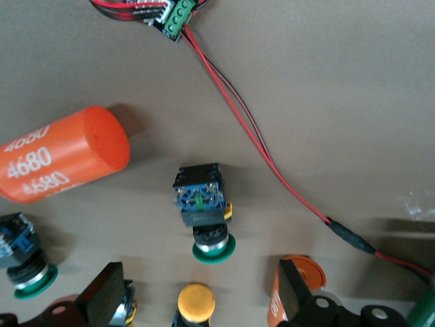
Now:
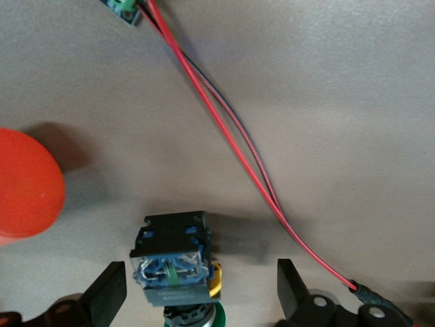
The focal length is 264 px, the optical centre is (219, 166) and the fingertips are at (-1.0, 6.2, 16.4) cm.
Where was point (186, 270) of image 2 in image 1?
[208, 197]
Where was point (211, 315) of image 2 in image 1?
[225, 236]
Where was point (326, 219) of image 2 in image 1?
[303, 166]
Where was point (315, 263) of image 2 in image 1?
[298, 201]
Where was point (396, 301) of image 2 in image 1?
[363, 235]
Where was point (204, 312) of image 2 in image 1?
[220, 232]
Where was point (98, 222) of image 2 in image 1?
[149, 170]
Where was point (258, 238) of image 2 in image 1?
[257, 183]
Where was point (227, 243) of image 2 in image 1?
[235, 187]
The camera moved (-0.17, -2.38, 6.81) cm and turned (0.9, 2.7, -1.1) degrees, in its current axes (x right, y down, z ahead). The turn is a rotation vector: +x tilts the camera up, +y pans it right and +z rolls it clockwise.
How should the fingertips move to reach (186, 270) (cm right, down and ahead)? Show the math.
In image 1: (208, 197)
Lens distortion: small
Without the rotation = (208, 197) rotated by (-0.9, -2.7, 1.1) degrees = (195, 201)
Shift in y = 201 - 270 = -69 px
Pixels from centre = 201 - 166 = 35 px
Depth = (focal length * move down - pixels from centre * move ahead) / shift = (264 * (-2.38) - 35 * 6.81) / (-69) = (-628.32 - 238.35) / (-69) = -866.67 / (-69) = 12.6 cm
Right of the camera = (x - centre x) * depth / focal length = (186 - 219) * 12.6 / 264 = -1.6 cm
Down from the camera = (y - centre y) * depth / focal length = (270 - 166) * 12.6 / 264 = 5.0 cm
Offset = (right, down, depth) - fingertips = (-1.6, 5.0, 12.6) - (-1.0, 6.2, 16.4) = (-0.6, -1.2, -3.8) cm
Would the fingertips close on that exact spot? maybe
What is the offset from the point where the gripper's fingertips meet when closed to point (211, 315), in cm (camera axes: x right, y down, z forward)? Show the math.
In image 1: (225, 236)
Lens distortion: small
Without the rotation = (225, 236) rotated by (-0.9, -2.7, 1.1) degrees = (211, 240)
Shift in y = 240 - 315 = -75 px
Pixels from centre = 240 - 166 = 74 px
Depth = (focal length * move down - pixels from centre * move ahead) / shift = (264 * (-2.38) - 74 * 6.81) / (-75) = (-628.32 - 503.94) / (-75) = -1132.26 / (-75) = 15.1 cm
Right of the camera = (x - centre x) * depth / focal length = (211 - 219) * 15.1 / 264 = -0.5 cm
Down from the camera = (y - centre y) * depth / focal length = (315 - 166) * 15.1 / 264 = 8.5 cm
Offset = (right, down, depth) - fingertips = (-0.5, 8.5, 15.1) - (-1.0, 6.2, 16.4) = (0.5, 2.3, -1.3) cm
Would the fingertips close on that exact spot? no
